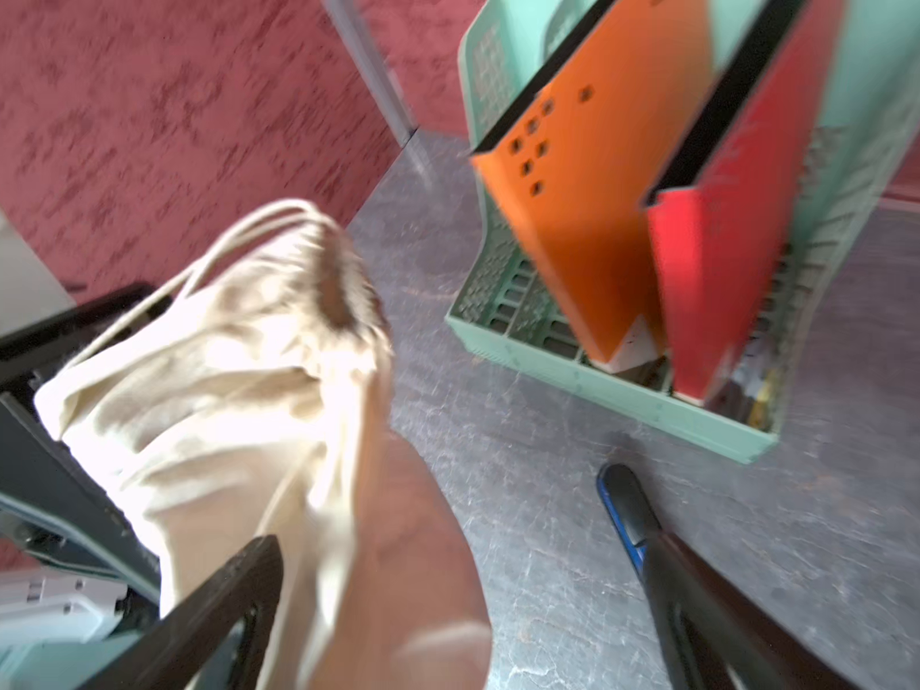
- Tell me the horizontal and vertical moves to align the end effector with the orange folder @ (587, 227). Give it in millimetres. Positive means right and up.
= (92, 29)
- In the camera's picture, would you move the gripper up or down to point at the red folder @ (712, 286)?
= up
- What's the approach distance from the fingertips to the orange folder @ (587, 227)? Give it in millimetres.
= 221
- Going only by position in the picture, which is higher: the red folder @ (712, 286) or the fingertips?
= the red folder @ (712, 286)
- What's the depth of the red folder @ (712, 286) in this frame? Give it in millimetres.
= 226
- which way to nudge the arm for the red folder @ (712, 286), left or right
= right
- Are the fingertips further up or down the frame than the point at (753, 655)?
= up
